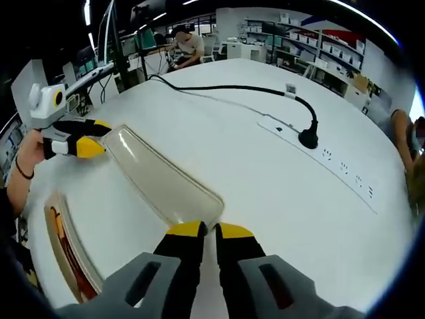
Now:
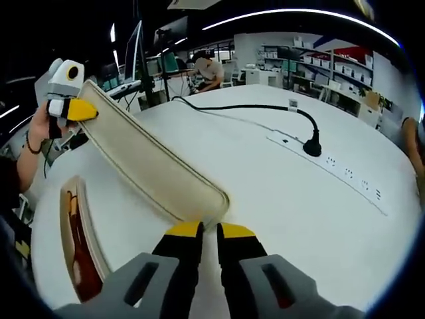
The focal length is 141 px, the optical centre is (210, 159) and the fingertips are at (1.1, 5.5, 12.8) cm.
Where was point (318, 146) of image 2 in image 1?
[315, 138]
